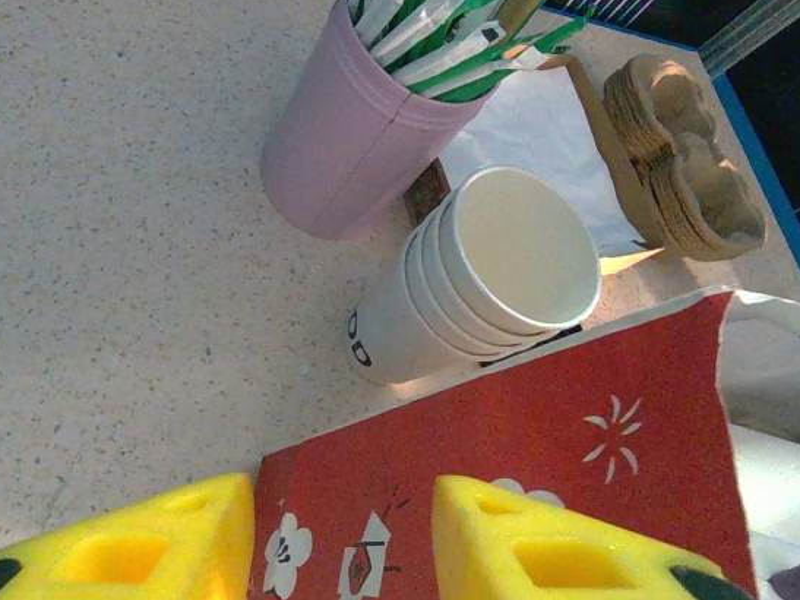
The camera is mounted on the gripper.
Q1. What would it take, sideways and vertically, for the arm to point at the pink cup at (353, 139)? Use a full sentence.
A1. Depth aside, aligning with the pink cup at (353, 139) needs a move of 4mm right and 4mm up.

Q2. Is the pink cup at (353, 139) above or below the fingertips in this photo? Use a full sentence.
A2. In the photo, the pink cup at (353, 139) is above the fingertips.

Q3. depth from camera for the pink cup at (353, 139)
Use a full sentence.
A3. The image puts the pink cup at (353, 139) at a depth of 330mm.

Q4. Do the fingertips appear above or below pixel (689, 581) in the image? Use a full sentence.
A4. The fingertips appear above pixel (689, 581) in the image.

